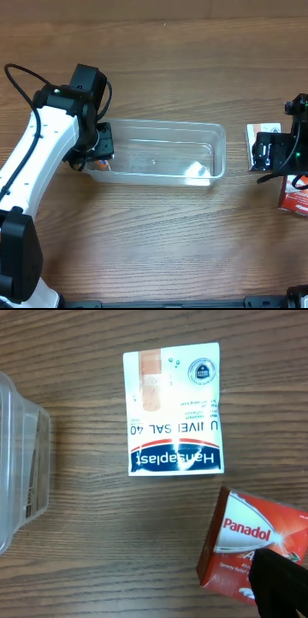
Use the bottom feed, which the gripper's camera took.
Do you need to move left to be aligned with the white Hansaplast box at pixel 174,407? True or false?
false
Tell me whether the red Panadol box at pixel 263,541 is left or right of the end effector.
Right, judging by the image.
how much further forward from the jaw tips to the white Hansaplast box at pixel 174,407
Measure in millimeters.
Something like 157 millimeters.
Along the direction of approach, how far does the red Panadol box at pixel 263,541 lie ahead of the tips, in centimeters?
About 10.8 centimeters, forward only.
